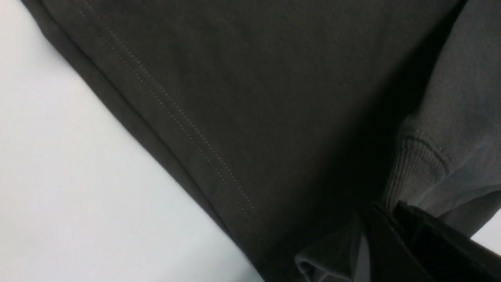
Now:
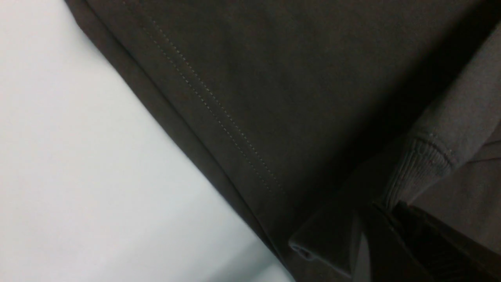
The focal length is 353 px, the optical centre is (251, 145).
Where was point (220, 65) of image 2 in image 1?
[170, 66]
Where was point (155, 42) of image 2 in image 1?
[112, 48]
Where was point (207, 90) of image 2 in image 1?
[160, 88]
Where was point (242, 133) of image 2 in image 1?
[193, 125]
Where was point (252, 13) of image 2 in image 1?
[196, 21]
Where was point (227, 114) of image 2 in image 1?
[179, 109]
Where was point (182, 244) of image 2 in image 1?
[144, 230]
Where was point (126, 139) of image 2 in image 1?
[89, 135]
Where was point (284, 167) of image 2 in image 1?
[233, 154]
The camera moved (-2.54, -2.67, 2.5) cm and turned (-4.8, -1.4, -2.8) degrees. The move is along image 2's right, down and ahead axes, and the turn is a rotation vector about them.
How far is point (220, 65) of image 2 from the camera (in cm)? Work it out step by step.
In image 1: (170, 66)
Lens distortion: small
Corrected for the turn = (170, 66) rotated by (4.8, 1.4, 2.8) degrees = (182, 31)
Shift in x = 182 - 220 = -38 px
Pixels from centre = 182 - 251 = -69 px
Depth = (focal length × move right - pixels from centre × move ahead) / shift = (353 × (-2.54) - (-69) × 2.5) / (-38) = (-896.62 - (-172.5)) / (-38) = -724.12 / (-38) = 19.1 cm
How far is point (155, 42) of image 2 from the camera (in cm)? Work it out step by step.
In image 1: (112, 48)
Lens distortion: small
Corrected for the turn = (112, 48) rotated by (4.8, 1.4, 2.8) degrees = (124, 10)
Shift in y = 10 - 42 = -32 px
Pixels from centre = 10 - 145 = -135 px
Depth = (focal length × move down - pixels from centre × move ahead) / shift = (353 × (-2.67) - (-135) × 2.5) / (-32) = (-942.51 - (-337.5)) / (-32) = -605.01 / (-32) = 18.9 cm
